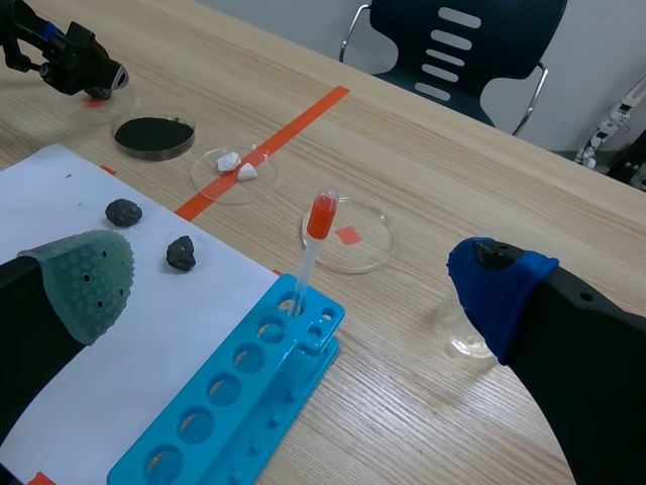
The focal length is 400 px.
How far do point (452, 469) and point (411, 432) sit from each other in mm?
36

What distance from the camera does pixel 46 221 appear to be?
1.158 ft

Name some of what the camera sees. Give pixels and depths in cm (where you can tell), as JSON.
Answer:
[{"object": "red-topped dropper", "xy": [310, 253]}, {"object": "blue rack", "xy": [233, 404], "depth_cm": 21.3}]

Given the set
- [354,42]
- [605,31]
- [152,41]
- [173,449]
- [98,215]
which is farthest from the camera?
[354,42]

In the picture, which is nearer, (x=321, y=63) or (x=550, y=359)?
(x=550, y=359)

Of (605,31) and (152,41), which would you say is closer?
(152,41)

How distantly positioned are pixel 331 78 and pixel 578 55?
98.8 cm

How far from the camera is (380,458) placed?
0.889 feet

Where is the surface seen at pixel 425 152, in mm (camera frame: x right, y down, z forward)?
(122, -112, 501)

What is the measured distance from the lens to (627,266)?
0.42 meters

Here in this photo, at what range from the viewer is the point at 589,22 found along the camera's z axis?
3.584 ft

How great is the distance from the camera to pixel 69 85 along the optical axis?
0.40 meters

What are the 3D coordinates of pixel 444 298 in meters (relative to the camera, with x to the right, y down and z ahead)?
(0.101, 0.051, 0.347)

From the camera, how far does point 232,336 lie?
23.6 cm

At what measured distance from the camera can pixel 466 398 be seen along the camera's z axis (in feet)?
1.01

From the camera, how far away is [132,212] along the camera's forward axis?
359 millimetres

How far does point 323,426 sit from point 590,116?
4.660ft

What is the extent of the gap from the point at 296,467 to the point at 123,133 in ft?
1.26
